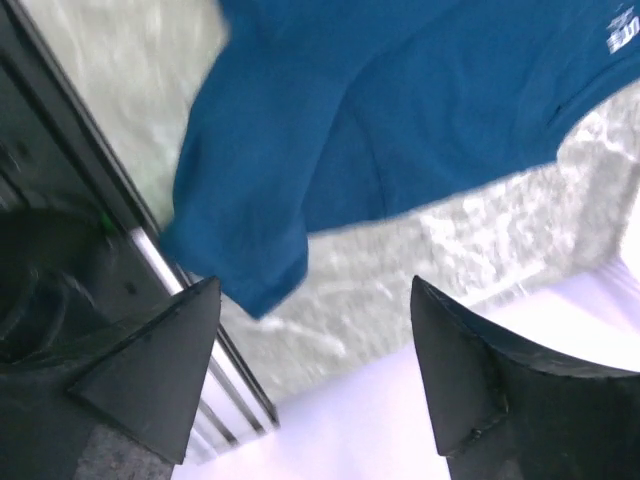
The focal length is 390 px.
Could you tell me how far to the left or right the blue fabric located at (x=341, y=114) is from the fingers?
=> 1.2 cm to the right.
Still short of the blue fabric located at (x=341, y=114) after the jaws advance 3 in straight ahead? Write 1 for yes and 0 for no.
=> 1
